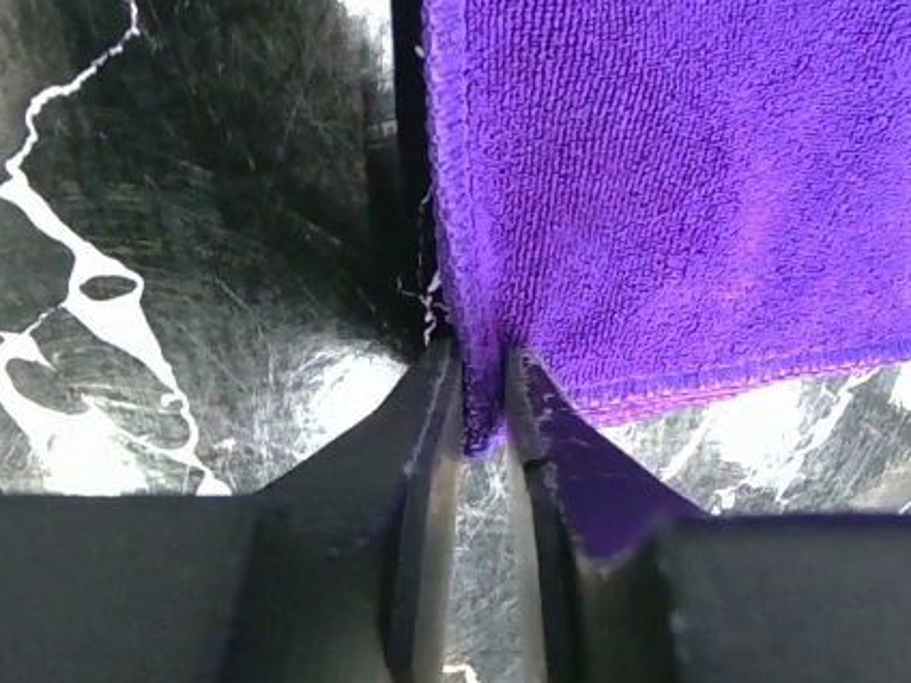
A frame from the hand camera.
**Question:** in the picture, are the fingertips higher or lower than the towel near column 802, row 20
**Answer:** lower

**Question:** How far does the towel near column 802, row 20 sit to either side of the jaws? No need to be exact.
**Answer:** 0.05 meters right

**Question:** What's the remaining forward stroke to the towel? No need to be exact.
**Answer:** 0.03 meters

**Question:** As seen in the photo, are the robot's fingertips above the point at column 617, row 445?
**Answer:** yes

